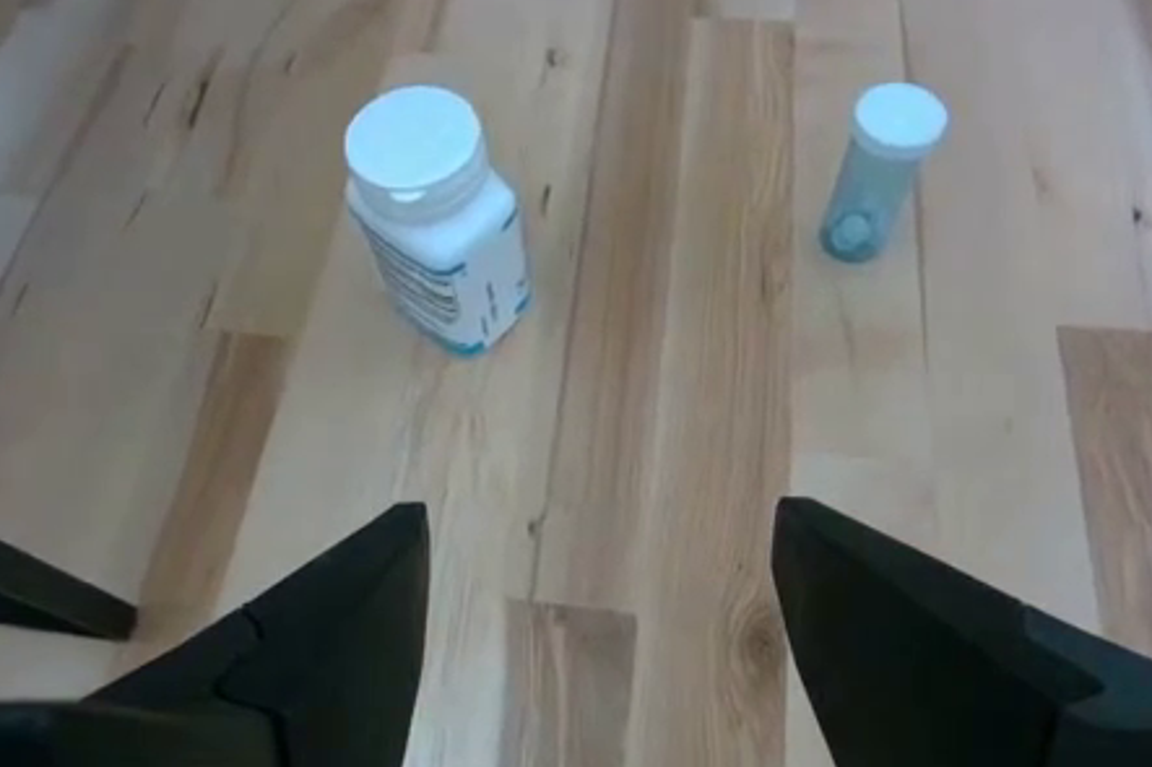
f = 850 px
depth at the white bottle at (430, 201) - 9.2 inches
the white bottle at (430, 201) width across - 1.8 inches
length (the white bottle at (430, 201)) - 3.5 inches
